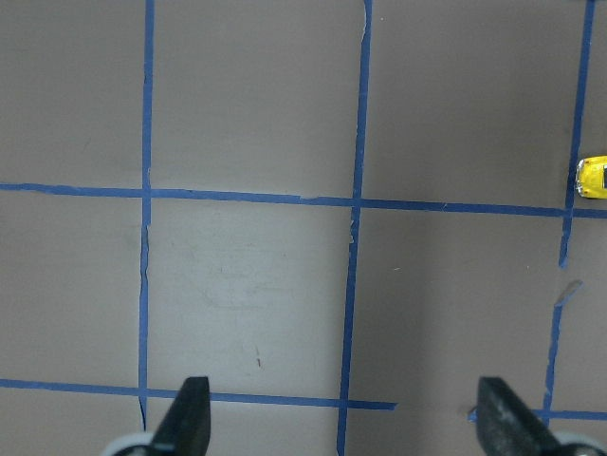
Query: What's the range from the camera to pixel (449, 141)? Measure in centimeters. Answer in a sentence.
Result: Seen from the camera, pixel (449, 141) lies at a depth of 49.4 cm.
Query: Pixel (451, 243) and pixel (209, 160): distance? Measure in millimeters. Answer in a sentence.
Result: Measured point to point, pixel (451, 243) and pixel (209, 160) are 293 mm apart.
